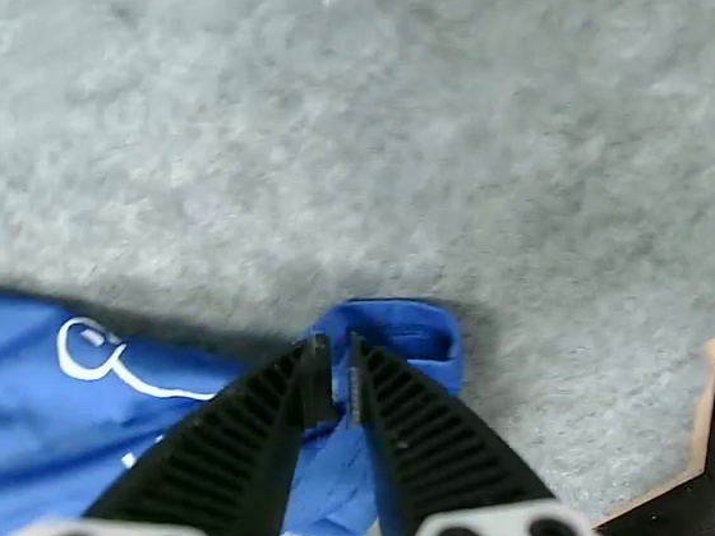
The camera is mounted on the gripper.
[INFO] point (78,294) camera depth: 9.1 in
[INFO] point (175,95) camera depth: 8.0 in
[INFO] the blue shirt @ (392,331) camera depth: 8.8 in
[INFO] point (484,406) camera depth: 9.8 in
